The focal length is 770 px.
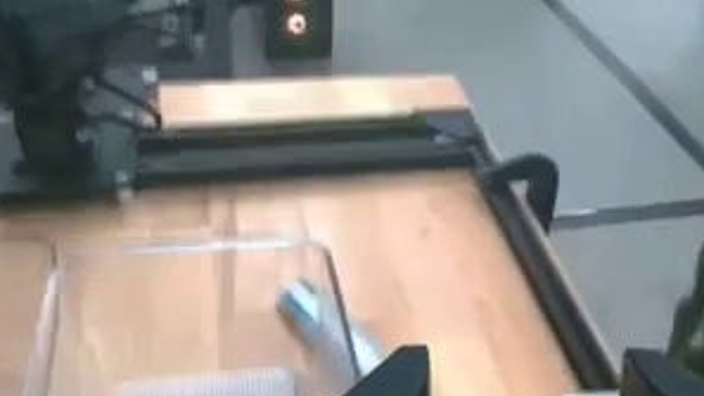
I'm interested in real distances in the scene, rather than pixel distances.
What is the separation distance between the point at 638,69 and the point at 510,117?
70.5 cm

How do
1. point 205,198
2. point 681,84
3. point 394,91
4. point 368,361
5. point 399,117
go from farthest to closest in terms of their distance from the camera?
point 681,84 → point 394,91 → point 399,117 → point 205,198 → point 368,361

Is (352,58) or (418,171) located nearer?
(418,171)

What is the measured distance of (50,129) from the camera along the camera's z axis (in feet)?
2.175

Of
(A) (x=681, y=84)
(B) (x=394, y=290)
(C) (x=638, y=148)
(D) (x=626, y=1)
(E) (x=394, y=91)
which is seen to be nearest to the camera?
(B) (x=394, y=290)

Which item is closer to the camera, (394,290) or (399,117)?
(394,290)

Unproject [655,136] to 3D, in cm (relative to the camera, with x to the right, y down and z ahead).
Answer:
(104.3, -21.6, 252.2)

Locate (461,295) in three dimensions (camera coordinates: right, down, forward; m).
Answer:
(0.087, 0.077, 0.594)

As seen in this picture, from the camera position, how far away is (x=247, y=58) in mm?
2907

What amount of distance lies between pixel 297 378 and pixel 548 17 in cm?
308.7

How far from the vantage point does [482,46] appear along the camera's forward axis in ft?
10.029

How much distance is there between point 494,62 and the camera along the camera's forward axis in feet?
9.660

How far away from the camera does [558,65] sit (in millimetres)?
2943

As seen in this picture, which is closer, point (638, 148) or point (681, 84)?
point (638, 148)

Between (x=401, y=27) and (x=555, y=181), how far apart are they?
8.416ft

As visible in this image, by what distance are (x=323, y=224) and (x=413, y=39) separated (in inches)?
99.51

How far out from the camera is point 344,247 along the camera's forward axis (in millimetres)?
643

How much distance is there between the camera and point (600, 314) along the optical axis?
179.7cm

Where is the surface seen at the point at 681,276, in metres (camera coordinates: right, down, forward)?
(0.875, 0.204, 1.914)

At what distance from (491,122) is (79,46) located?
6.774ft

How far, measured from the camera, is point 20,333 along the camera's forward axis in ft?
1.843

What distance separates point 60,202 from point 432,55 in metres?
2.408

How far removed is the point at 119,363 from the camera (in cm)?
53.8
